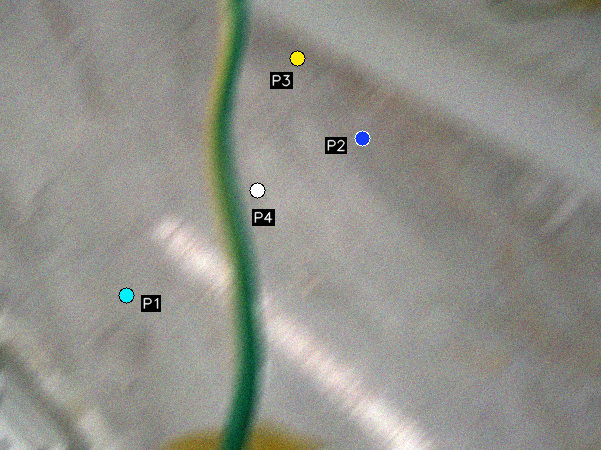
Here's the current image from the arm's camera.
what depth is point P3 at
295 millimetres

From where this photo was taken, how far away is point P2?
287 millimetres

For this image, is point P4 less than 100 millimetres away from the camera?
No

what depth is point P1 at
344 millimetres

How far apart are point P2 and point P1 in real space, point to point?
156 millimetres

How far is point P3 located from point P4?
65 millimetres

